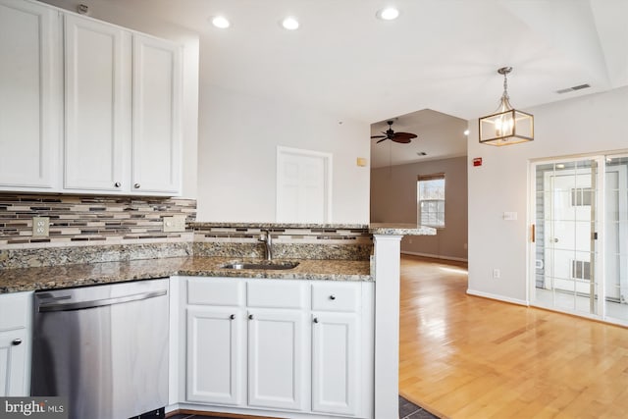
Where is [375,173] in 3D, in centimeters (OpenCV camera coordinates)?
(201, -119, 1036)

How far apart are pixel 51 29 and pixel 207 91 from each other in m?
1.89

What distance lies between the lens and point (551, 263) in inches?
159

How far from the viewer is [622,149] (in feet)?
11.3

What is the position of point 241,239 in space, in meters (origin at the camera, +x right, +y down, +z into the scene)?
(-0.53, 0.22, 2.32)

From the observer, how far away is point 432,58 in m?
2.87

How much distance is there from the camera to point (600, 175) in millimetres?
3631

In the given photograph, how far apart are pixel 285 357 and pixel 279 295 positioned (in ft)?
1.13

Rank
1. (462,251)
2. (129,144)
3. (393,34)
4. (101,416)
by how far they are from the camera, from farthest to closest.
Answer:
(462,251) → (393,34) → (129,144) → (101,416)

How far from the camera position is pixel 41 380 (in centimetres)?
153

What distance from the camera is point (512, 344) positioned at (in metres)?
2.98

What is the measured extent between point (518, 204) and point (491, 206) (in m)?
0.36

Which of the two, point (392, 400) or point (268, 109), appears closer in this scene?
point (392, 400)

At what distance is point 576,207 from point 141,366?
471 cm

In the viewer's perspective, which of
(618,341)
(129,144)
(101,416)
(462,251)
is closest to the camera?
(101,416)

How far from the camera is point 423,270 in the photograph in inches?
267

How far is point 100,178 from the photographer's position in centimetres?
195

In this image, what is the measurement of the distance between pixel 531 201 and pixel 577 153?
0.74 metres

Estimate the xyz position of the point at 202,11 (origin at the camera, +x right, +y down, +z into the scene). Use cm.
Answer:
(-81, -144, 229)

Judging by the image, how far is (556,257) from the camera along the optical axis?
13.1 ft

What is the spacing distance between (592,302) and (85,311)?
16.3ft

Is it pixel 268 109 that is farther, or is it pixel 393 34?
pixel 268 109
